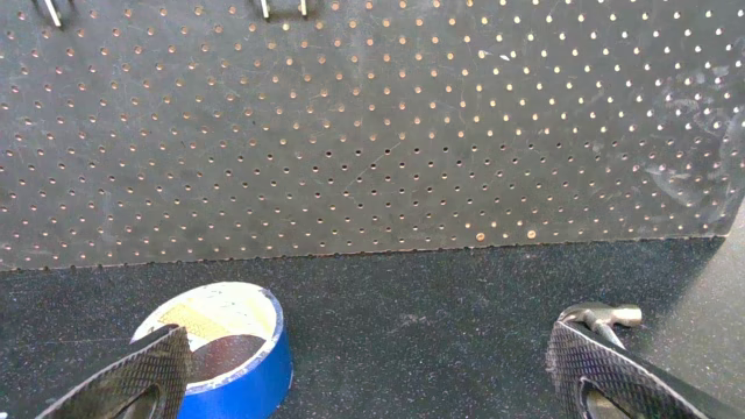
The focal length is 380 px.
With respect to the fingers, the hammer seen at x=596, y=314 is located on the right.
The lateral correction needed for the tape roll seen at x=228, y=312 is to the left.
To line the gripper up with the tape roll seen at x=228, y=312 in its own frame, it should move 11 cm to the left and 13 cm down.
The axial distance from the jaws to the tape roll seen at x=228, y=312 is 14 cm.
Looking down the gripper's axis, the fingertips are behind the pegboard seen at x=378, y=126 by 24 cm.
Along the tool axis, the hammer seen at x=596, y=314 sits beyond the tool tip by 14 cm.
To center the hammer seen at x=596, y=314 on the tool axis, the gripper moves 17 cm to the right and 13 cm down.
